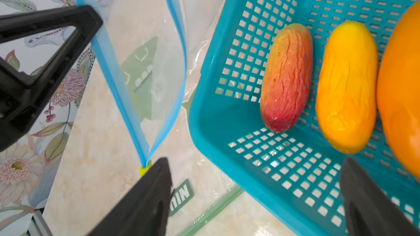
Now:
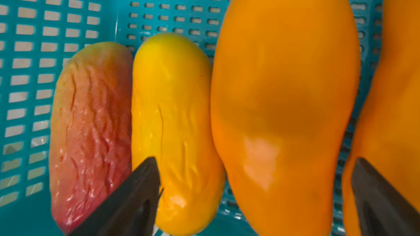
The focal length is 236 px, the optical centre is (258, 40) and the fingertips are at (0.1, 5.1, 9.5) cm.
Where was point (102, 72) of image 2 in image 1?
[303, 38]
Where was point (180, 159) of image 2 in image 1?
[358, 94]
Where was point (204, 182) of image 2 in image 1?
[370, 114]
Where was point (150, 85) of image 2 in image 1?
[342, 48]
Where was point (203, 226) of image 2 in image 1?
[360, 146]
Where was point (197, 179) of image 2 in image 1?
[366, 109]
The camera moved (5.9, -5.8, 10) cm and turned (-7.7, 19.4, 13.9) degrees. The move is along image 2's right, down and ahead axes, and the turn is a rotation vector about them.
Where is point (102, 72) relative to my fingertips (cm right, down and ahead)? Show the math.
In image 1: (303, 38)
Lens distortion: small
With the camera's turn undone = (303, 38) rotated by (7.7, -19.4, -13.9) degrees = (217, 5)
Disparity in x = 217 - 102 = 115 px
Pixels from centre = 217 - 258 = -41 px
Depth = (focal length · move right - pixels from centre · move ahead) / disparity = (236 · 5.9 - (-41) · 10) / 115 = (1392.4 - (-410)) / 115 = 1802.4 / 115 = 15.7 cm
Right of the camera = (x - centre x) · depth / focal length = (102 - 258) · 15.7 / 236 = -10.4 cm
Down from the camera = (y - centre y) · depth / focal length = (72 - 40) · 15.7 / 236 = 2.1 cm
Offset = (right, down, depth) - fingertips = (-10.4, 2.1, 15.7) - (0.1, 5.1, 9.5) = (-10.5, -3.0, 6.2) cm
Between the fingers? no
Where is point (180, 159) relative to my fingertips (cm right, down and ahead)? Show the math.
In image 1: (358, 94)
Lens distortion: small
With the camera's turn undone = (358, 94) rotated by (7.7, -19.4, -13.9) degrees = (278, 45)
Disparity in y = 45 - 159 = -114 px
Pixels from centre = 45 - 40 = 5 px
Depth = (focal length · move down - pixels from centre · move ahead) / disparity = (236 · (-5.8) - 5 · 10) / (-114) = (-1368.8 - 50) / (-114) = -1418.8 / (-114) = 12.4 cm
Right of the camera ≈ -4.2 cm
Down from the camera ≈ 5.9 cm
Offset = (right, down, depth) - fingertips = (-4.2, 5.9, 12.4) - (0.1, 5.1, 9.5) = (-4.3, 0.8, 2.9) cm
Between the fingers? no
